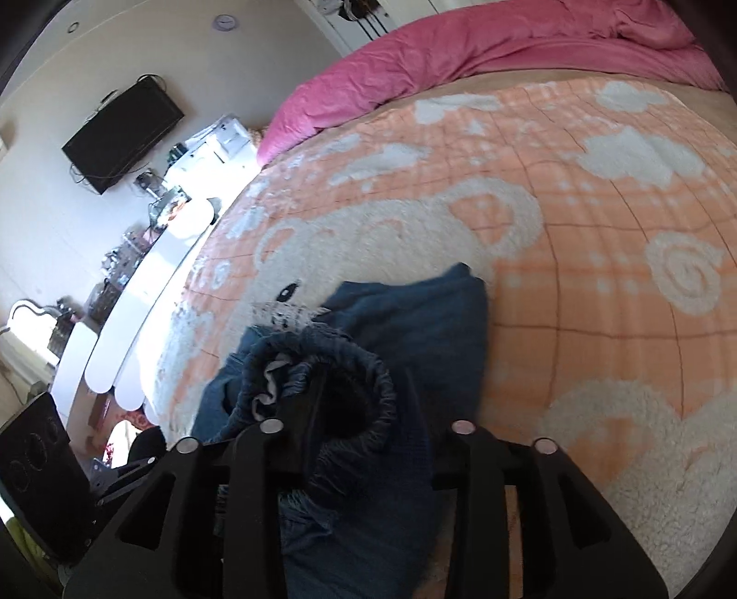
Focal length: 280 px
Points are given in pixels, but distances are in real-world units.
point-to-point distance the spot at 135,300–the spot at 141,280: 0.107 m
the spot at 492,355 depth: 0.136 m
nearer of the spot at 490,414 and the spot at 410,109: the spot at 490,414
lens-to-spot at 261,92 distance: 1.756 m
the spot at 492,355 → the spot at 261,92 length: 2.584 m
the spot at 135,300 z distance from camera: 1.065 m
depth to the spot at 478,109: 0.295 m
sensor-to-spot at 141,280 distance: 1.087 m
